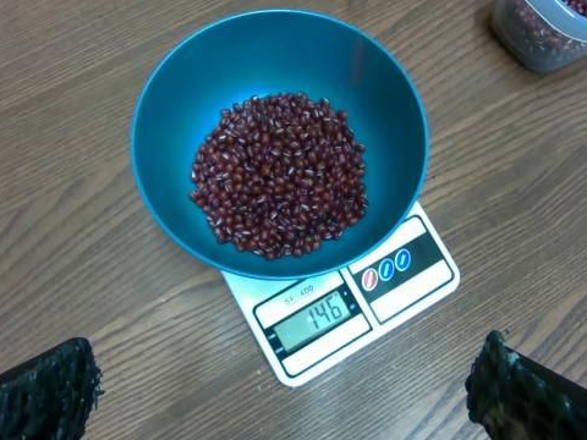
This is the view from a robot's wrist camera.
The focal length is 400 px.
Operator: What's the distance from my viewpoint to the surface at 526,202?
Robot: 12.9 in.
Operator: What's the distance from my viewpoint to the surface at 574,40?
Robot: 11.9 in.
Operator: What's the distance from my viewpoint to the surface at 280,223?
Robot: 10.3 in.
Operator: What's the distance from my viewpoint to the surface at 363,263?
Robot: 11.4 in.
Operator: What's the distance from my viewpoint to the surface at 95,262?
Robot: 11.9 in.
